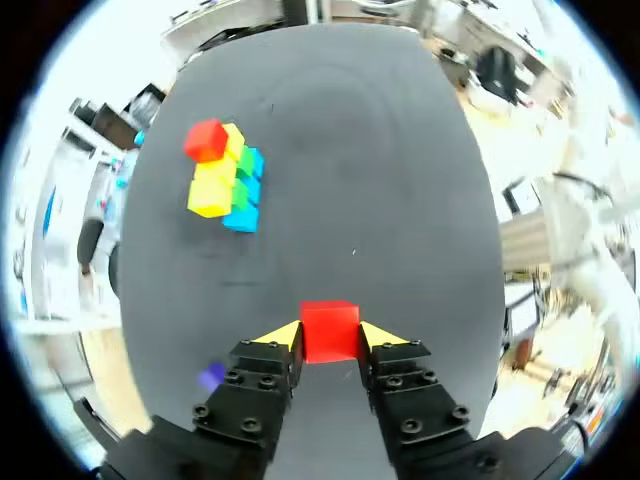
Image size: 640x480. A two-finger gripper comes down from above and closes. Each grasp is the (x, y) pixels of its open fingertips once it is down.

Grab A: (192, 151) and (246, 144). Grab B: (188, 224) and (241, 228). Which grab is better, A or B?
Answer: A

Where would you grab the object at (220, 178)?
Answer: [[183, 187], [237, 121]]

